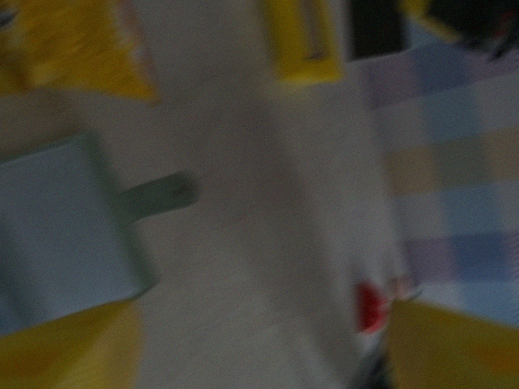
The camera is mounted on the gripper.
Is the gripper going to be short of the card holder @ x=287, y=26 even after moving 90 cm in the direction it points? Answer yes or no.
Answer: No
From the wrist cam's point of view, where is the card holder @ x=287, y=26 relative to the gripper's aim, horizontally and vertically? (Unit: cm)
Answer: 3.2 right, 2.8 up
